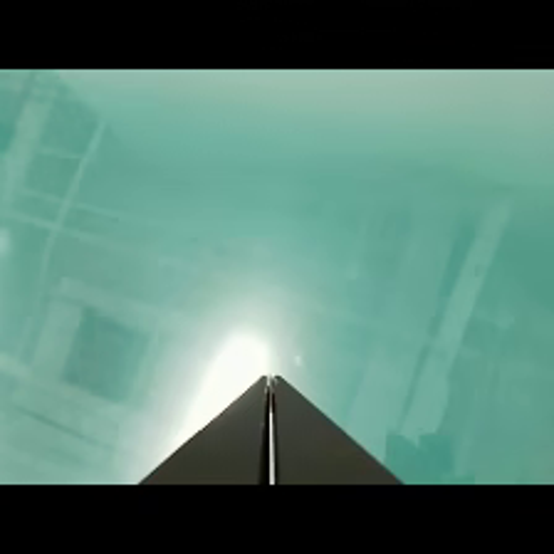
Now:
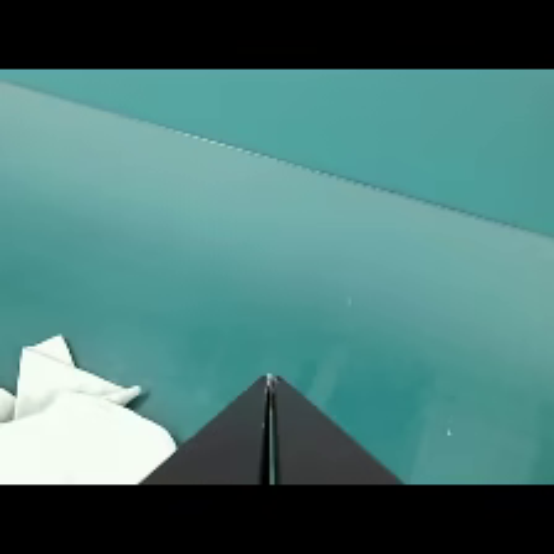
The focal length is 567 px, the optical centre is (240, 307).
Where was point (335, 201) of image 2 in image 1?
out of view
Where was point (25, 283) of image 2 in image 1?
[82, 145]
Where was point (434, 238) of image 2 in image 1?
out of view
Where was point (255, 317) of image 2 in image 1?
[380, 143]
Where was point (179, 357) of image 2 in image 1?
[277, 213]
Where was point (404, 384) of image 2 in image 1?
out of view
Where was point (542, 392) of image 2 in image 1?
out of view
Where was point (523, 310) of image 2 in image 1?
out of view
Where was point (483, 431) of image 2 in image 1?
out of view
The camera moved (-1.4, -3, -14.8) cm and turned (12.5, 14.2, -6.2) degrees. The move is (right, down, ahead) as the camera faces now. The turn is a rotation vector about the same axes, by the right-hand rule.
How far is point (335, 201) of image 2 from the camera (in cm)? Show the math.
Match in image 1: out of view, so can't triangulate
Estimated depth ≈ 63.3 cm
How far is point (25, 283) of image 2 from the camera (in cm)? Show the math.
Match in image 1: (82, 145)
Lens distortion: small
Without the rotation = (82, 145) rotated by (-12.5, -14.2, 6.2) degrees = (-60, 239)
Disparity in x = -60 - 25 = -85 px
Pixels from centre = -60 - 240 = -300 px
Depth = (focal length · move right - pixels from centre · move ahead) / disparity = (567 · (-1.4) - (-300) · (-14.8)) / (-85) = (-793.8 - 4440) / (-85) = -5233.8 / (-85) = 61.6 cm
